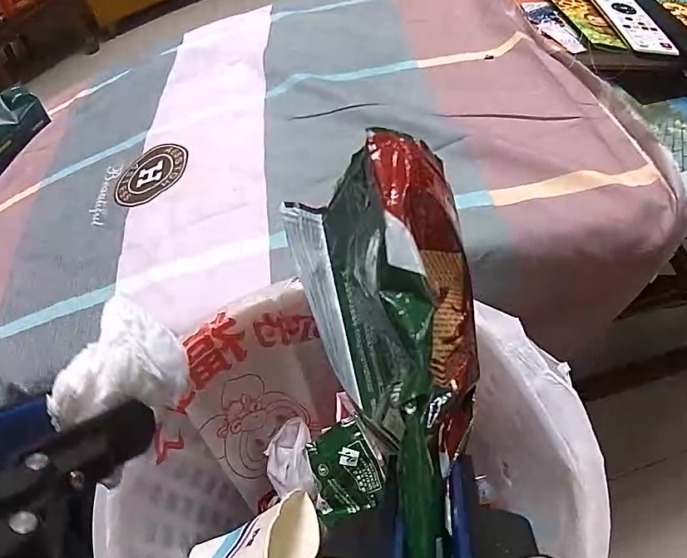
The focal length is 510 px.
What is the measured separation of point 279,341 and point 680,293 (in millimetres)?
405

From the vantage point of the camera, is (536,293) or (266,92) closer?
(536,293)

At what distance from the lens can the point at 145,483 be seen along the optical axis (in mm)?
284

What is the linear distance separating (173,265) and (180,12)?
227.9 cm

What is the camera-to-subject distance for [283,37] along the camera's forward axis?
0.569 metres

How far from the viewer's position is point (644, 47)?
363mm

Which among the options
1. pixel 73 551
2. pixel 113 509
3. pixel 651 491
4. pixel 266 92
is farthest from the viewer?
pixel 651 491

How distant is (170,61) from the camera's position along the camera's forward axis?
61.3 centimetres

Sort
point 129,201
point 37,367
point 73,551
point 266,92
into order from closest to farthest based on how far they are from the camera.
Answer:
point 73,551
point 37,367
point 129,201
point 266,92

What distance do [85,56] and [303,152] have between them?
2.451 metres

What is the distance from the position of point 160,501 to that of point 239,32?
561mm

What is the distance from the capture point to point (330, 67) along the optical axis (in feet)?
1.615

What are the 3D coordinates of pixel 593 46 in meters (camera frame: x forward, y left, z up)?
(0.389, -0.213, 0.218)

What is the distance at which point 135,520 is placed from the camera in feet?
0.880

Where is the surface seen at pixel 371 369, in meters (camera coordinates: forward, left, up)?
(0.114, -0.006, -0.020)

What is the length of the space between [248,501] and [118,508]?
0.410 feet

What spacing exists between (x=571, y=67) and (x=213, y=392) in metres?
0.391

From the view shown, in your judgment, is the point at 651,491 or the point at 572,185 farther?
the point at 651,491

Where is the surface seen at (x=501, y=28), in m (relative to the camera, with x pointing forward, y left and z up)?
(0.473, -0.151, 0.267)

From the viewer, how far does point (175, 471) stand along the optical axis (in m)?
0.310

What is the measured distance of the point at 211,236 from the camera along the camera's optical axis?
37.7 cm

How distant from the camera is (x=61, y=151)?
1.815ft
